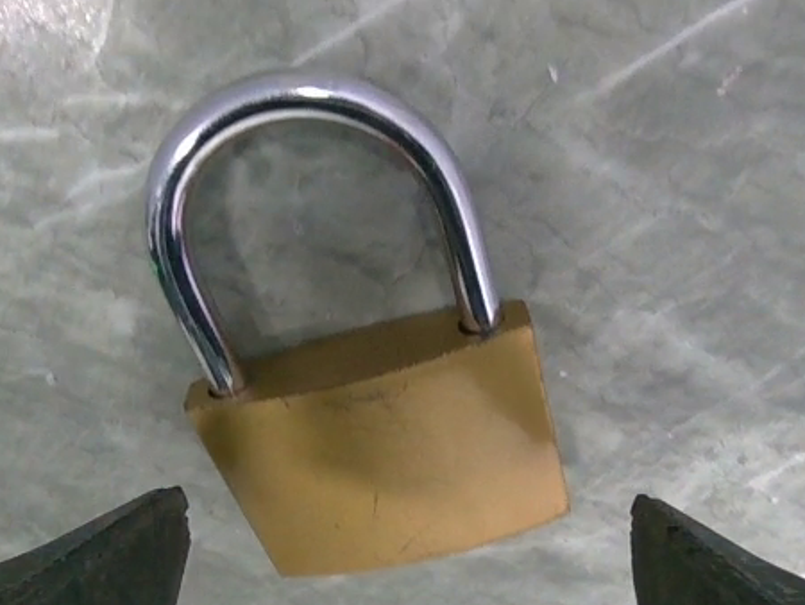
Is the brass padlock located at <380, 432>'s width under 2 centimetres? No
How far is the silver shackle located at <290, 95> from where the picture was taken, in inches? The depth is 4.5 inches.
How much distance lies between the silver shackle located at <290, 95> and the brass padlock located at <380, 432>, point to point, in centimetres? I get 6.1 centimetres.
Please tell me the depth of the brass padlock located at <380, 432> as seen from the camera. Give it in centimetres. About 14.6 centimetres.
